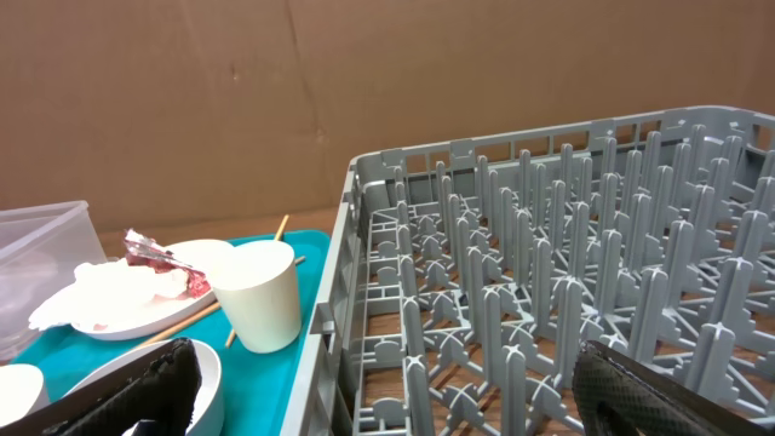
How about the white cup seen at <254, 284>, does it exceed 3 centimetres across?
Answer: yes
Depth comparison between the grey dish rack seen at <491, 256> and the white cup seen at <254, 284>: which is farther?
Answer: The grey dish rack, by depth.
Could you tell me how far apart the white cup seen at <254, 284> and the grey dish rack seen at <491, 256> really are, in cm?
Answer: That's roughly 25.2 centimetres.
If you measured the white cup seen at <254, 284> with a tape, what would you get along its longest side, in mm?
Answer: Best guess, 101 millimetres.
